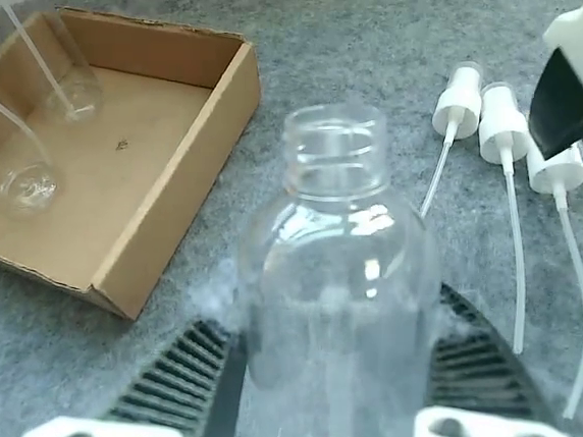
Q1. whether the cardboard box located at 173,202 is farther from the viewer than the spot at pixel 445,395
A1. Yes

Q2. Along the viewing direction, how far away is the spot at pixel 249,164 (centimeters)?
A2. ~25.6 cm

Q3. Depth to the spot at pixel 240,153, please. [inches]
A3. ~10.3 in

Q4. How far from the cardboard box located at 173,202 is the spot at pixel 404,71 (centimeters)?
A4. ~16.1 cm

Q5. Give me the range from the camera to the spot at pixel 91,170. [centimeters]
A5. ~26.4 cm

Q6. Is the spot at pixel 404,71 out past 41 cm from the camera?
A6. No

